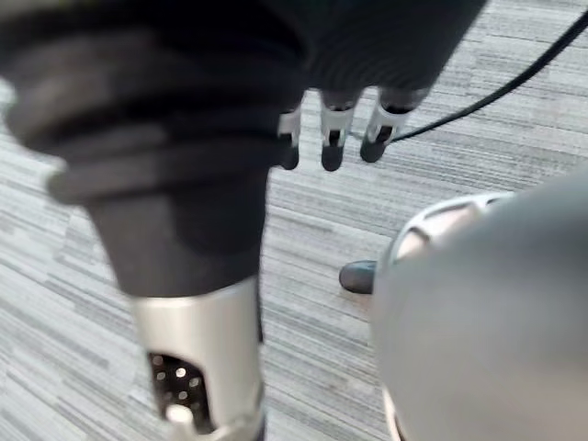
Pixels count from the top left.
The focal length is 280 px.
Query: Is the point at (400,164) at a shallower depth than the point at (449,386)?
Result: No
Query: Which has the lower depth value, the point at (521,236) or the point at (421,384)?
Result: point at (521,236)
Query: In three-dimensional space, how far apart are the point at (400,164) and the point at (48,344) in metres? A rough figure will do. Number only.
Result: 1.02
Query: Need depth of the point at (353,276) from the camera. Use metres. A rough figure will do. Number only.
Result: 0.52
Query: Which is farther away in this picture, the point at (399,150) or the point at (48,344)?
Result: point at (48,344)
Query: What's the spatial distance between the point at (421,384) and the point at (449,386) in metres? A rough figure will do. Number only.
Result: 0.02
